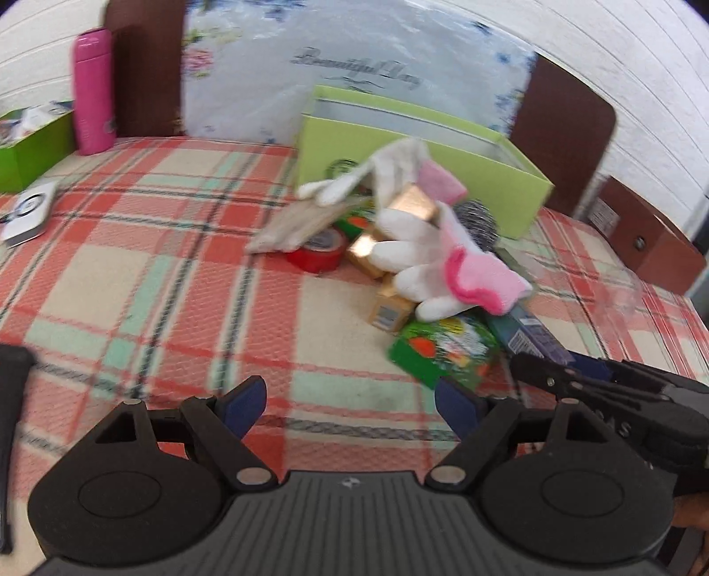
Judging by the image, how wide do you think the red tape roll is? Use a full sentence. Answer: The red tape roll is approximately 0.030 metres in width.
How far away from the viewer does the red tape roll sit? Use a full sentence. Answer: The photo places the red tape roll at a depth of 0.247 metres.
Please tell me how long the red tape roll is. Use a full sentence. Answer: Physically, the red tape roll is about 0.046 metres in length.
